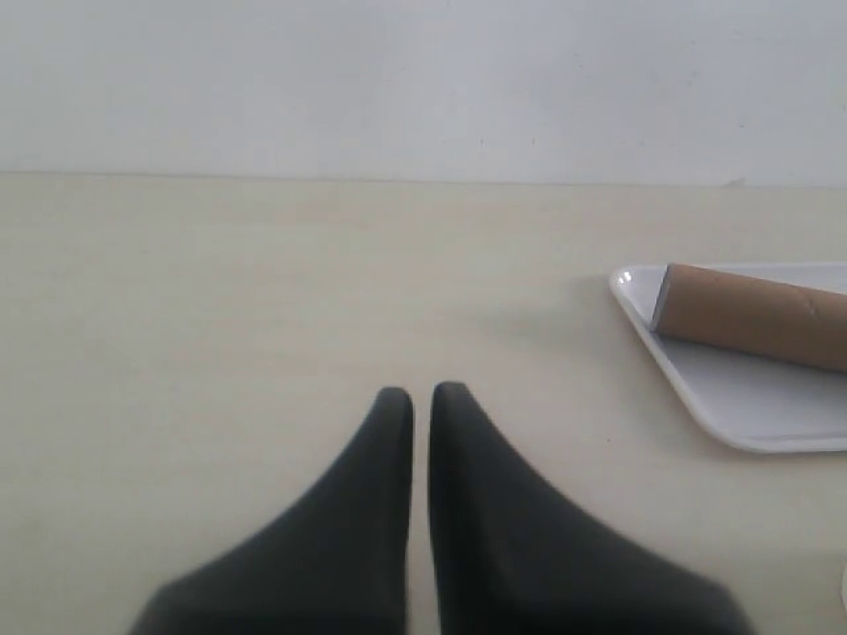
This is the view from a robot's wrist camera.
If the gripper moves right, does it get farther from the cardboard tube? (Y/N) N.
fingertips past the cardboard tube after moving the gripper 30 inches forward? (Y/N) Y.
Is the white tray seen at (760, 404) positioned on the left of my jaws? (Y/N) N.
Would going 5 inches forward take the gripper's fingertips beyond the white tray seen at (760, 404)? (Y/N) N.
